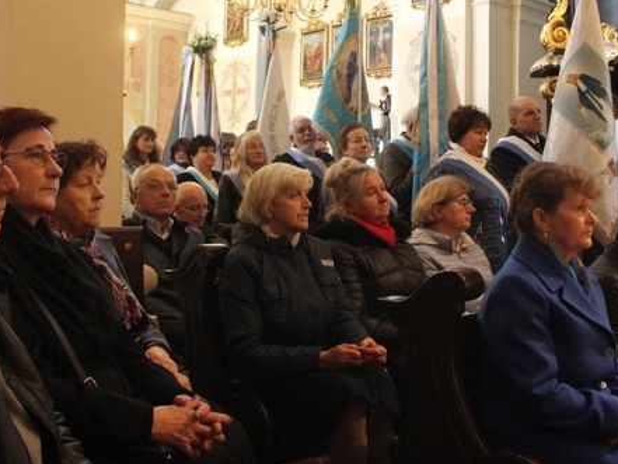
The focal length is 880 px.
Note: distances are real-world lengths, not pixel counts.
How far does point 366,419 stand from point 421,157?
273 centimetres

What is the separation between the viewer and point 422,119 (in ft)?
18.6

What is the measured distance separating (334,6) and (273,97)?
733 cm

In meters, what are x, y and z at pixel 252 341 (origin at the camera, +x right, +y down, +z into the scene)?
(-0.20, 0.38, 3.12)

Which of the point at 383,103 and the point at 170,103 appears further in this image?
the point at 170,103

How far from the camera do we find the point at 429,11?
19.6ft

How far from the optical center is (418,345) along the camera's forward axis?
2.65 meters

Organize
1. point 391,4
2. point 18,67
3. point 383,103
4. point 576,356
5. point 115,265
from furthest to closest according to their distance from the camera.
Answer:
point 391,4
point 383,103
point 18,67
point 115,265
point 576,356

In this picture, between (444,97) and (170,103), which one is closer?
(444,97)

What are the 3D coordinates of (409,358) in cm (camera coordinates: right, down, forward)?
(31, 39, 270)

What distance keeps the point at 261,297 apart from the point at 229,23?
42.7ft

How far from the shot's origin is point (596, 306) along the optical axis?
101 inches

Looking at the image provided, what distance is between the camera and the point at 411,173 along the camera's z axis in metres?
5.84

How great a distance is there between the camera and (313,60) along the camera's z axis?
1465 centimetres

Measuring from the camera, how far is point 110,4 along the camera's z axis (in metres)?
3.93

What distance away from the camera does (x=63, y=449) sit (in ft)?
6.55

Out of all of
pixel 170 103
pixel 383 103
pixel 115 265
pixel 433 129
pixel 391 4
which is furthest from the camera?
pixel 170 103

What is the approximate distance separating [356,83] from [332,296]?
3.91 m

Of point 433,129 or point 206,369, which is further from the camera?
point 433,129

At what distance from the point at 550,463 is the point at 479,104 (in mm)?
8981

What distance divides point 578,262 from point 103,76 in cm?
229

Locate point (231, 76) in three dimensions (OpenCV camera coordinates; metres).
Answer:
(-1.36, -2.76, 15.51)

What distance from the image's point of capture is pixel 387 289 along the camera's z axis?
3.57 m
